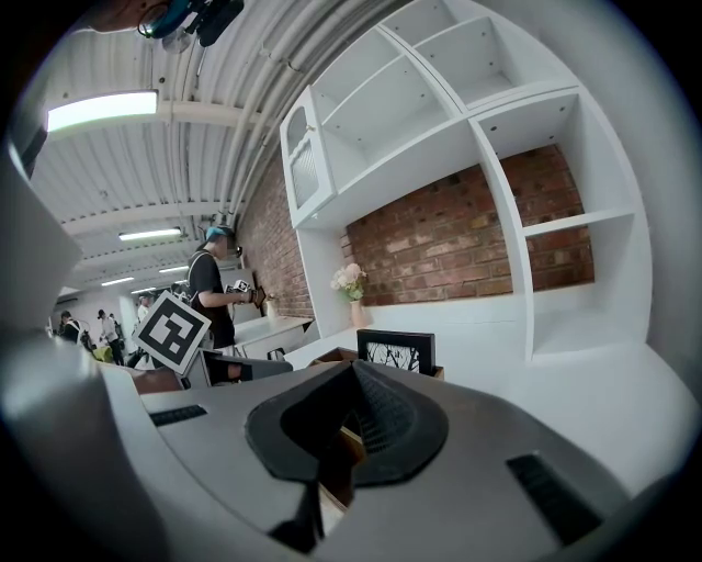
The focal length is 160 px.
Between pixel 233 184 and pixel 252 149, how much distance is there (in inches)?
42.96

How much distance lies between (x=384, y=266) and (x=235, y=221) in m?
3.506

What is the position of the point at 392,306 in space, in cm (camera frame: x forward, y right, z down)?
(70.9, 17.4, 12.1)

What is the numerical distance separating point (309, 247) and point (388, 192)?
409 millimetres

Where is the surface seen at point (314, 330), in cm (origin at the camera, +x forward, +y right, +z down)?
(108.4, -26.0, 35.3)

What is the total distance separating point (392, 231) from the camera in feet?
2.382

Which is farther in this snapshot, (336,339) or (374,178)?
(336,339)

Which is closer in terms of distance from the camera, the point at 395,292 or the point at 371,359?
the point at 371,359

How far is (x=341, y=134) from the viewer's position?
1.824 feet

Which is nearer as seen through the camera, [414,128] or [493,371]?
[493,371]

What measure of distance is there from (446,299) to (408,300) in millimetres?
172

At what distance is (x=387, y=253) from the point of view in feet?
2.498

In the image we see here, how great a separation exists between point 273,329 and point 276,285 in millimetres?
717

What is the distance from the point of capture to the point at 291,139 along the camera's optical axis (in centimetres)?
64.2

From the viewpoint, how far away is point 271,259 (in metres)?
1.820

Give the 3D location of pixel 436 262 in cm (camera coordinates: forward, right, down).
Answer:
(61.6, 33.2, -6.4)

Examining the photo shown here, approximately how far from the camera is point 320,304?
732 millimetres

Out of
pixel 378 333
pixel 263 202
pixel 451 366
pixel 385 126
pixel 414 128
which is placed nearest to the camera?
pixel 378 333

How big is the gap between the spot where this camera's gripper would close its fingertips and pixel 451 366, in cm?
34.1

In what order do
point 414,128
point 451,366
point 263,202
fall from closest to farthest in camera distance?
1. point 451,366
2. point 414,128
3. point 263,202

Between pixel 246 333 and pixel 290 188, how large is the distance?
49.97 inches

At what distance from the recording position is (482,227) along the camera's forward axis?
47.7 cm

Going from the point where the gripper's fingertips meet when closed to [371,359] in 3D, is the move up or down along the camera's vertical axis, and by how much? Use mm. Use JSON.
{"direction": "down", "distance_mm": 62}

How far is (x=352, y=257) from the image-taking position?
92.0 centimetres

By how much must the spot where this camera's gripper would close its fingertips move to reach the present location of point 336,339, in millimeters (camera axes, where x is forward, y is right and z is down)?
(559, -61, 200)

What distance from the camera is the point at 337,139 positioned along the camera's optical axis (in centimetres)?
55.1

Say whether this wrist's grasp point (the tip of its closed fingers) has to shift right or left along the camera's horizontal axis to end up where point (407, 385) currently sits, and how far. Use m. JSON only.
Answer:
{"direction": "right", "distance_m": 0.035}
